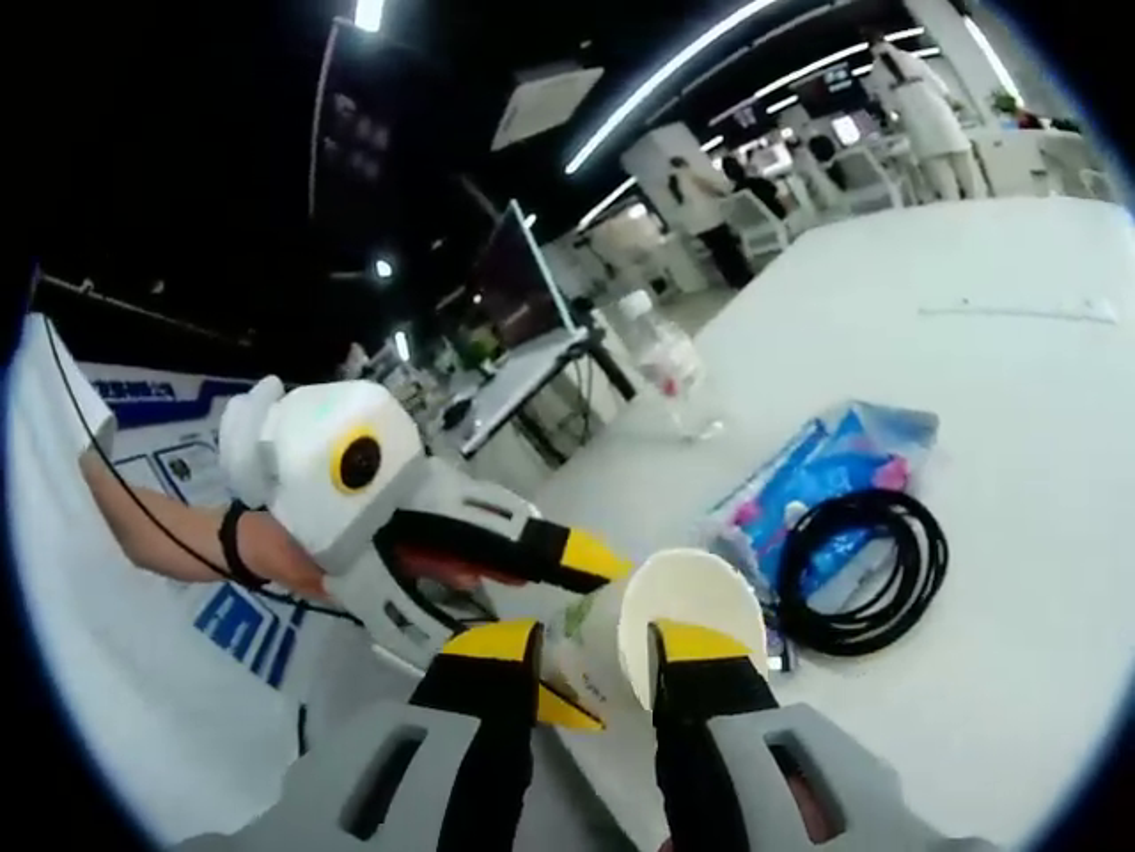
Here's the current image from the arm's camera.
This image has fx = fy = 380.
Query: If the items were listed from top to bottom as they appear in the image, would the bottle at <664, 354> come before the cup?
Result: yes
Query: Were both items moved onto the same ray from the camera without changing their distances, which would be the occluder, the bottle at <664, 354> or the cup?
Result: the cup
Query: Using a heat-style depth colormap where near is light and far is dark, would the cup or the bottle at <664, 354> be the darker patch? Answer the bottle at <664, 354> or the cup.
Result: the bottle
